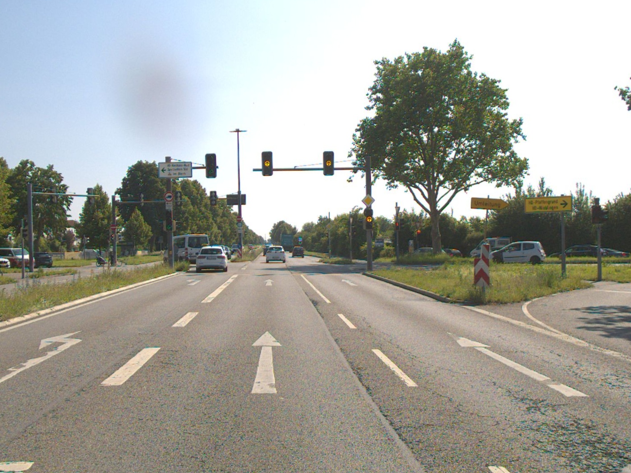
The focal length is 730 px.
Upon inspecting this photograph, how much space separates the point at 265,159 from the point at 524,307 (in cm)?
2686

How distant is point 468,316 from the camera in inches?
647

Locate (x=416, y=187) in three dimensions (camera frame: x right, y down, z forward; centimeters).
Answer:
(817, -375, 5889)

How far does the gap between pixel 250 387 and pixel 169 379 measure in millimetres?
1143

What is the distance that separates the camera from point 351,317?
16048 millimetres

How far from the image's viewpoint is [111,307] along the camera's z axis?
18338 millimetres

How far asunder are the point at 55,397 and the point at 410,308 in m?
12.2

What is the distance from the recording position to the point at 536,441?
234 inches

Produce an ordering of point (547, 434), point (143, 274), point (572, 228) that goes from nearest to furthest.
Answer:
point (547, 434)
point (143, 274)
point (572, 228)

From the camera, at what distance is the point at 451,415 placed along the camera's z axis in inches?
269

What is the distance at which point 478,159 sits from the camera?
5638cm

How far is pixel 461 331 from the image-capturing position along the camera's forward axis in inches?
535

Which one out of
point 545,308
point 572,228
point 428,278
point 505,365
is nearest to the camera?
point 505,365

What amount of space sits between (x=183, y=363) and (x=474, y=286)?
1464cm

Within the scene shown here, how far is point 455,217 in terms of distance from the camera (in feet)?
256

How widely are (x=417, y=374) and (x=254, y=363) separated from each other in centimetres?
221

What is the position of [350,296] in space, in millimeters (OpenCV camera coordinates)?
(1083, 1778, 22399)

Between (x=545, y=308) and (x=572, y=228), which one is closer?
(x=545, y=308)

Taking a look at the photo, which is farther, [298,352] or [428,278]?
[428,278]

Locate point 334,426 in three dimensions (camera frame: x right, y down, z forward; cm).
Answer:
(16, 157, 629)

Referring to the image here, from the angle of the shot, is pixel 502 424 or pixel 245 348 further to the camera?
pixel 245 348

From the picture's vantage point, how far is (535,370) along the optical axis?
9.32 metres

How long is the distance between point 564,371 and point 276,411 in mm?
4319
